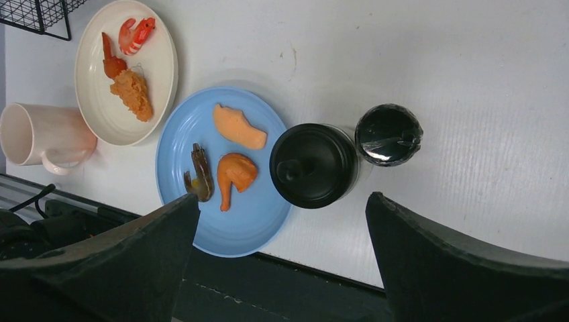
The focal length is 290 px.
Query: If a tool must reach the cup from the side not facing the black-lidded jar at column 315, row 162, is that right or left, from the camera's view?
[A] left [B] right
Result: A
Query: From the wrist camera's view, if the gripper slides left, is it moving toward or away from the cup?
[A] away from [B] toward
Result: B
Query: Suppose a sheet of paper hides the photo's right half. Would most of the cream plate at column 111, row 121 be hidden?
[A] no [B] yes
Result: A
Query: Judging sizes from this photo as if everything were the same distance away, would you overestimate or underestimate the size of the black-lidded jar relative to the cup?
[A] underestimate [B] overestimate
Result: B
